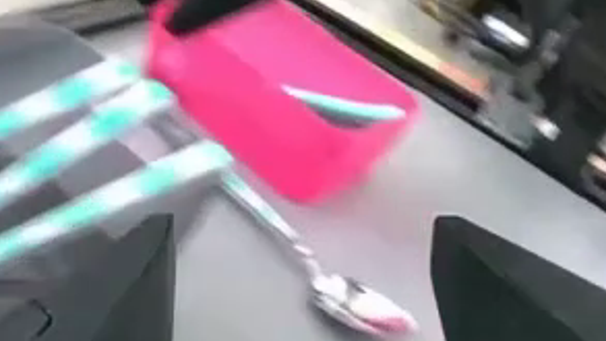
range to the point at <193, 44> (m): 0.458
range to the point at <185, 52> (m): 0.466
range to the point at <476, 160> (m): 0.617
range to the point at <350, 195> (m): 0.486
